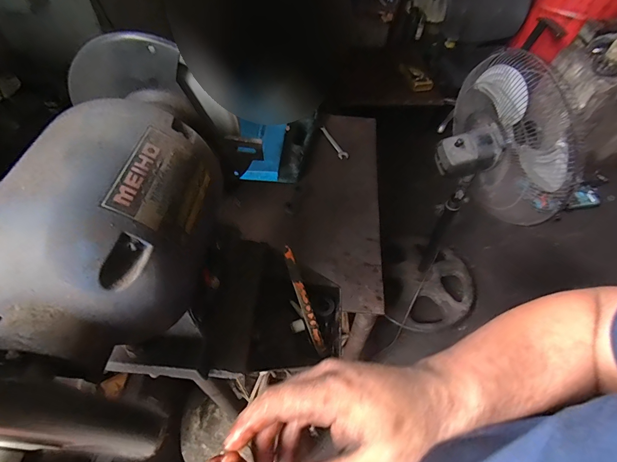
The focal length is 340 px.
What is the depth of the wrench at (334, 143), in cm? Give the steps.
Edge pixels: (320, 127), (347, 158)
True size across the line of sight: about 11.5 cm
Apparent size = sqrt((347 - 320)^2 + (158 - 127)^2) = 41 px
Depth = focal length * true size / apparent size = 340 * 11.5 / 41 = 95.4 cm
